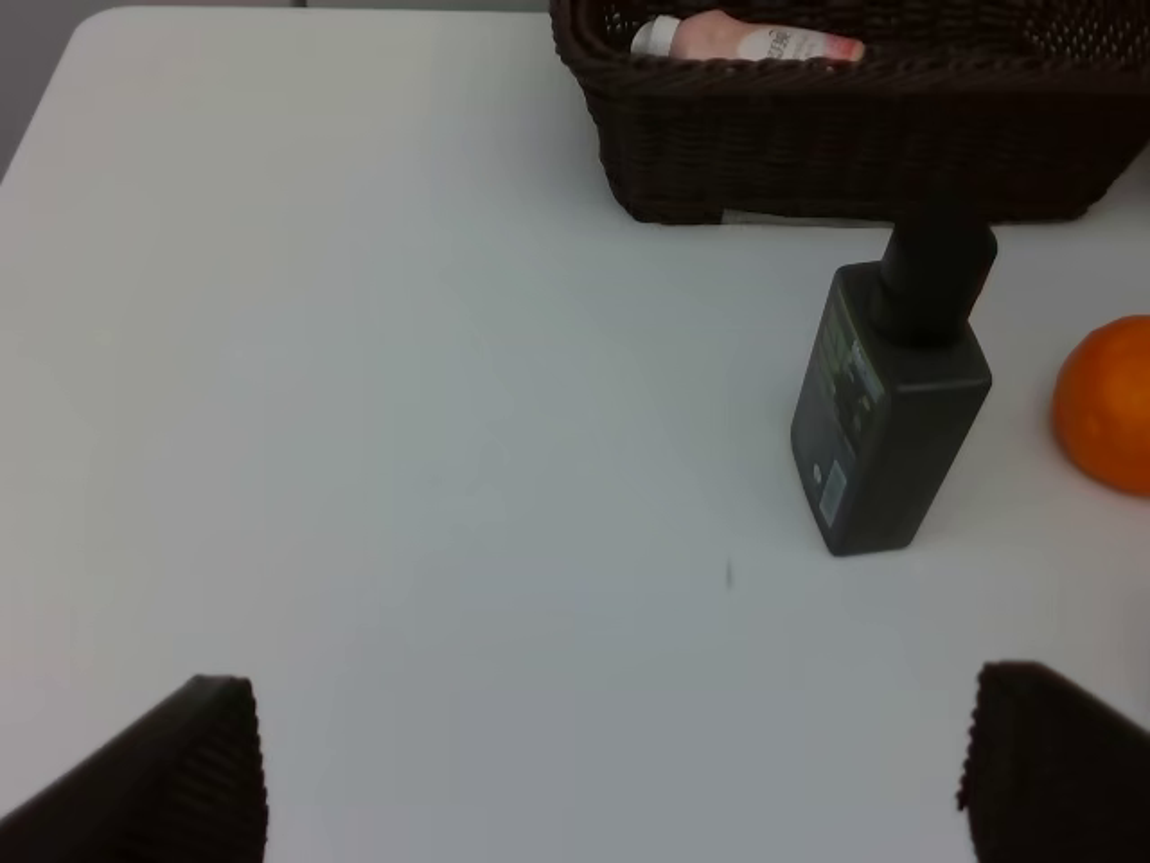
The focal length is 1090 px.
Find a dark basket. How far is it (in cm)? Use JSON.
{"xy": [1003, 103], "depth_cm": 46.5}
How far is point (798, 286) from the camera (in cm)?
53.5
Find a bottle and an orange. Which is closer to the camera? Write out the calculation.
Bottle: at (895, 385), depth ≈ 35.5 cm
Orange: at (1104, 382), depth ≈ 44.0 cm
Comparison: 35.5 < 44.0
Answer: bottle
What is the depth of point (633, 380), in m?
0.49
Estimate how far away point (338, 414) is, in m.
0.48
